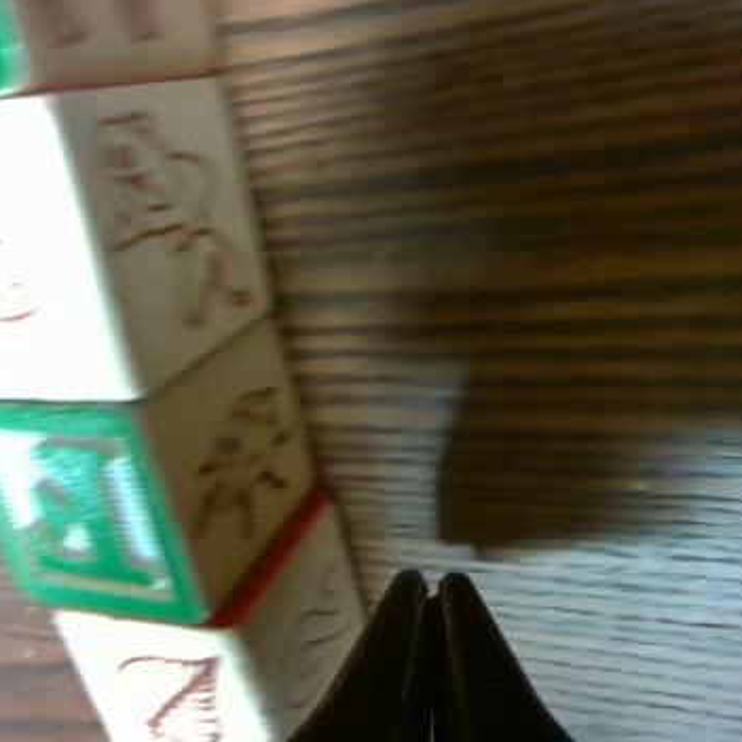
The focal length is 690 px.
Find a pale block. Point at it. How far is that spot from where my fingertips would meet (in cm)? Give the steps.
Where the fingertips would meet: pixel (427, 610), depth: about 9.5 cm
Pale block: pixel (51, 206), depth: about 6.3 cm
Forward = object depth - fingertip depth = 6.3 - 9.5 = -3.2 cm
Right of the fingertips: about -3.5 cm
Down from the fingertips: about -4.9 cm
Total distance = sqrt(forward^2 + right^2 + down^2) = sqrt((-3.2)^2 + (-3.5)^2 + (-4.9)^2) = 6.8 cm
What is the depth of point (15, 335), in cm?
7.1
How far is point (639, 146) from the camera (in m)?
0.074
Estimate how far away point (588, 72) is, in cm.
7.3
